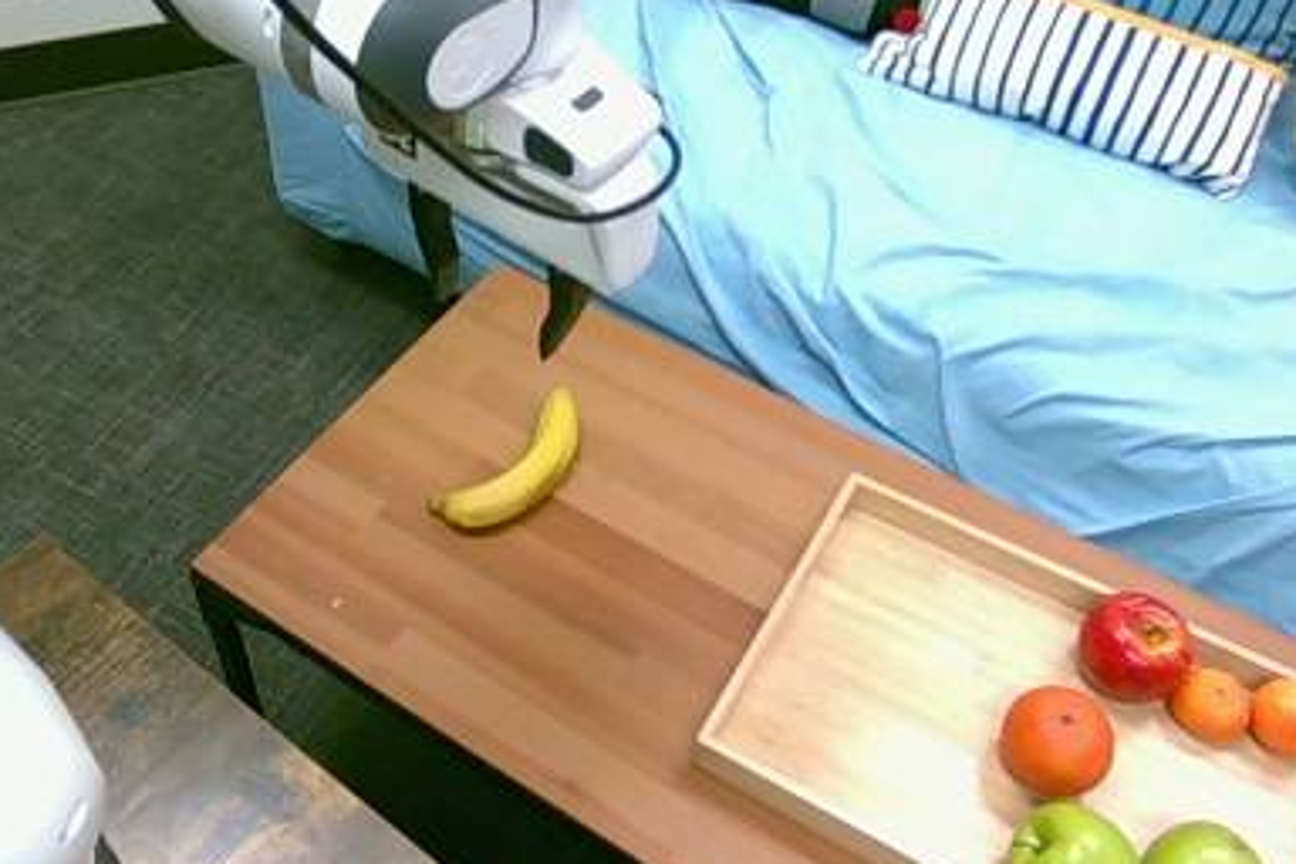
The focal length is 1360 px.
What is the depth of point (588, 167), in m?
0.703
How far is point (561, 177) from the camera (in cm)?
72.9
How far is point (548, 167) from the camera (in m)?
0.731
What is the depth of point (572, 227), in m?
0.764
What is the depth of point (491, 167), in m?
0.782
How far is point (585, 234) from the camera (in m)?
0.759
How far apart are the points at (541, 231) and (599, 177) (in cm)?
8.3
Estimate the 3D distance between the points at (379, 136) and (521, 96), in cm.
15.4
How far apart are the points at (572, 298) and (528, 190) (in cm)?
8.3
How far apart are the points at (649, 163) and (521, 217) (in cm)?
8.9
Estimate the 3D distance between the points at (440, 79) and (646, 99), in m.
0.161
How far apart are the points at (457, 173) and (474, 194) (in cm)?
1.6
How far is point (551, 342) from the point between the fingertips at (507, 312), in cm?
4.9
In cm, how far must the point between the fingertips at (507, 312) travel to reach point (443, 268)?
5.1
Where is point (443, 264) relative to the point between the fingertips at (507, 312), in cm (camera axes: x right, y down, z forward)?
-4.2, -3.1, -0.4
